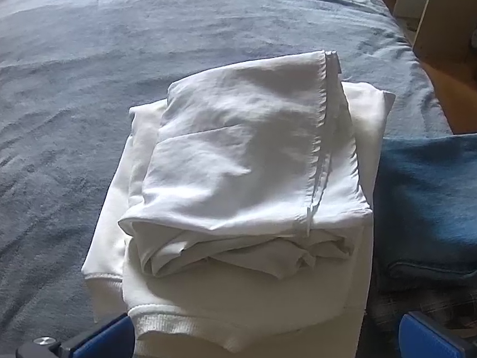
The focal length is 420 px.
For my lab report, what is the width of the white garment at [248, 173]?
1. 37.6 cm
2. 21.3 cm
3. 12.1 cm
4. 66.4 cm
2.
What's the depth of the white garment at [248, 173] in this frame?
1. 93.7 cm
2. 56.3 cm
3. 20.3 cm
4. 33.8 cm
4.
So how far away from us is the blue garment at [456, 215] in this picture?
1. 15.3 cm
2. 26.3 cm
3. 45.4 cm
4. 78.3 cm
3.
